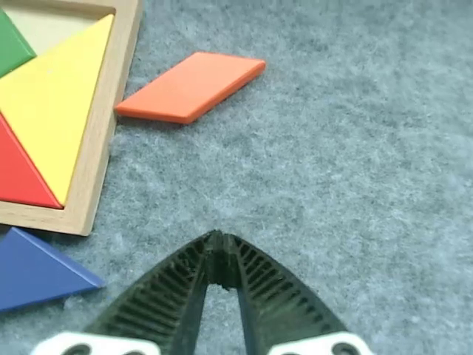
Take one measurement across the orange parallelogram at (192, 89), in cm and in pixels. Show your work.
Real size: about 2.7 cm
Opposite edges: (175, 65), (207, 111)
Size in pixels = sqrt((207 - 175)^2 + (111 - 65)^2) = 56 px
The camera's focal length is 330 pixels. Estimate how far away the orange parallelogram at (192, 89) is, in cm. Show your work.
Depth = focal length * real size / size in pixels = 330 * 2.7 / 56 = 15.9 cm
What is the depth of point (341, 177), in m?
0.161
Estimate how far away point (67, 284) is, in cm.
13.8
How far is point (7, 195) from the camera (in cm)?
14.4
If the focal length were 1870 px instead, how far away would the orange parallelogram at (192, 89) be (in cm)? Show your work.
Depth = focal length * real size / size in pixels = 1870 * 2.7 / 56 = 90.2 cm
